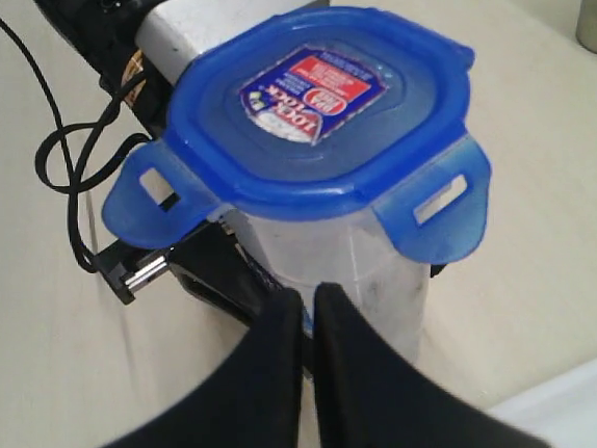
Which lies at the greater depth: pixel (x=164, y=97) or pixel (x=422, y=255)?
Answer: Pixel (x=164, y=97).
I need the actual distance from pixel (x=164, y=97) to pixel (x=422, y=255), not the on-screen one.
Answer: ~13.7 cm.
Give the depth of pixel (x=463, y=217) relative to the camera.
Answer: ~12.4 cm.
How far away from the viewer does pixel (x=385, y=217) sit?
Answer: ~11.9 cm.
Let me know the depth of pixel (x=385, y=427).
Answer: ~6.1 cm.
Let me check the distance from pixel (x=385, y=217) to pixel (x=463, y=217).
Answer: ~2.0 cm.
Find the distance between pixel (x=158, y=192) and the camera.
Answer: ~13.2 cm.
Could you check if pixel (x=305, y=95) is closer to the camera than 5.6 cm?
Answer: Nope.
